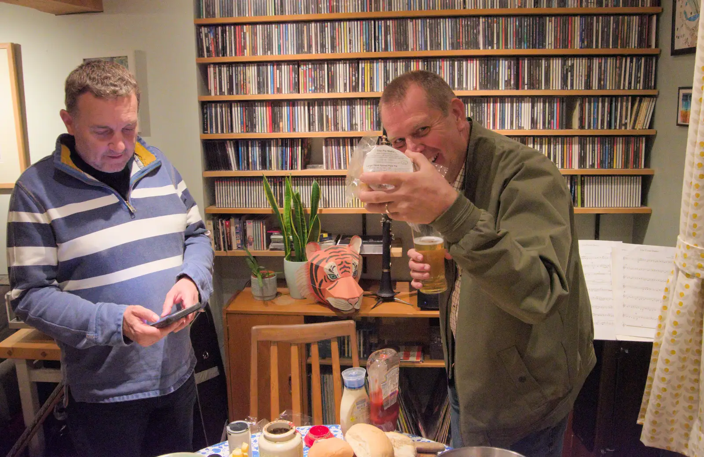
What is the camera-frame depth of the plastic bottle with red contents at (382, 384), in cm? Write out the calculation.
Edge pixels: (384, 348), (383, 431)
True size parallel to the image plane ≈ 20.4 cm
Apparent size = √((384 − 383)² + (431 − 348)²) = 83 px
Focal length ≈ 520 px
Depth = focal length × true size / apparent size = 520 × 20.4 / 83 = 127.8 cm
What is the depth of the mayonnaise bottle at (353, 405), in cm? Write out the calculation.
Edge pixels: (345, 369), (345, 435)
True size parallel to the image plane ≈ 16.0 cm
Apparent size = 435 − 369 = 66 px
Depth = focal length × true size / apparent size = 520 × 16.0 / 66 = 126.1 cm
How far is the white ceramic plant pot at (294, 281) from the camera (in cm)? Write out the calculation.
Edge pixels: (294, 261), (293, 298)
True size parallel to the image plane ≈ 21.1 cm
Apparent size = √((294 − 293)² + (298 − 261)²) = 37 px
Depth = focal length × true size / apparent size = 520 × 21.1 / 37 = 296.5 cm
